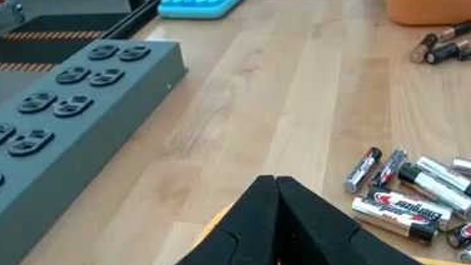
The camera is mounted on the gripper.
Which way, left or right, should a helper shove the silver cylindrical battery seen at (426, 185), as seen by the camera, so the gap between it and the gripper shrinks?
left
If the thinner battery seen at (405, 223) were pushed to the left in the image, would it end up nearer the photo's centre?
yes
